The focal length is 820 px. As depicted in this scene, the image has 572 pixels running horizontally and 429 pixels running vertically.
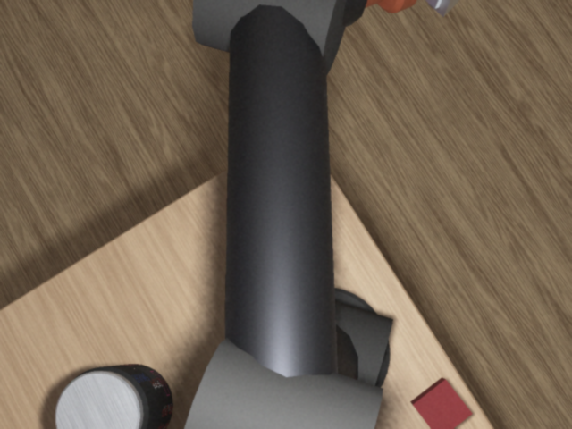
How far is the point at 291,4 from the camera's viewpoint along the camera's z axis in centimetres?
64.8

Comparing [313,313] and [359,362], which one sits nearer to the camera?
[313,313]

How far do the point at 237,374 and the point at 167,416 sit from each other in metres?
0.365

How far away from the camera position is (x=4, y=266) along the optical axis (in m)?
1.579

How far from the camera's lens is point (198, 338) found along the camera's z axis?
0.901 m

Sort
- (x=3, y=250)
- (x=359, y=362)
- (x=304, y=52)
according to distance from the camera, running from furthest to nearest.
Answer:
1. (x=3, y=250)
2. (x=359, y=362)
3. (x=304, y=52)

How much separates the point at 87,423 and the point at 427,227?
890 mm

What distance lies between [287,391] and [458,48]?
3.846 ft

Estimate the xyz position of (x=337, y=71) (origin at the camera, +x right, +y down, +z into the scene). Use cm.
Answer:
(9.9, -27.6, 157.8)

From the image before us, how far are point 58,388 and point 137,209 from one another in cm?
69.7

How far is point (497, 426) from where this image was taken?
1454 mm

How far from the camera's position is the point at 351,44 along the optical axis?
1583 mm

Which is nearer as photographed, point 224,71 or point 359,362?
point 359,362

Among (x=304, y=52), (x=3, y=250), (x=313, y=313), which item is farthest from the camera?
(x=3, y=250)

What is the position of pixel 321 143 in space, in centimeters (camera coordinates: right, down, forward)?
(2.7, -5.4, 62.1)

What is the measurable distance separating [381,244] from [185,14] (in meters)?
0.596

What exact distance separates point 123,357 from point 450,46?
953mm

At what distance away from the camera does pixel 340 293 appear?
0.859 metres

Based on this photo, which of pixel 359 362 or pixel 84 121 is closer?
pixel 359 362

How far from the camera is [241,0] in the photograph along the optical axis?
2.151 ft

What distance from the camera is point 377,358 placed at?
2.426 feet

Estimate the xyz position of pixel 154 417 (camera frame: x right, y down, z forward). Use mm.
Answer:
(-130, 200, 805)

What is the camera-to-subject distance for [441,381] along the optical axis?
2.764 ft
